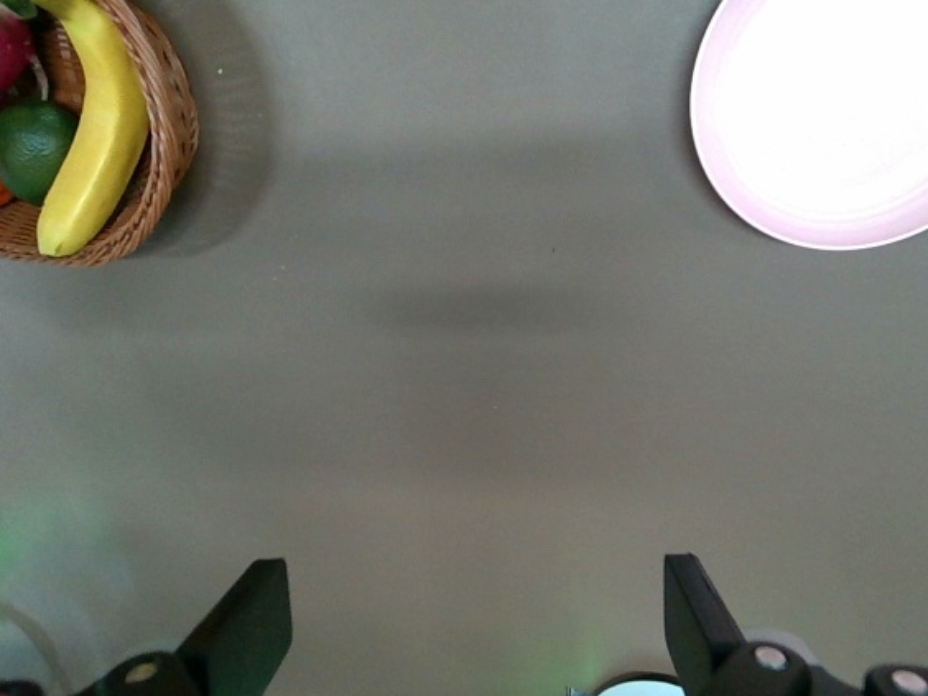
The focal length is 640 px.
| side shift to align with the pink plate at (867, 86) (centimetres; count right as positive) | +23 |
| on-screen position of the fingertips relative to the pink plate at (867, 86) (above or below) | below |
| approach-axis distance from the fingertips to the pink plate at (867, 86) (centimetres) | 25 |
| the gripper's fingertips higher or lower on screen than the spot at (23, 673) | higher |
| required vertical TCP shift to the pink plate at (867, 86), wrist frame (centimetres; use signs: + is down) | -19 |
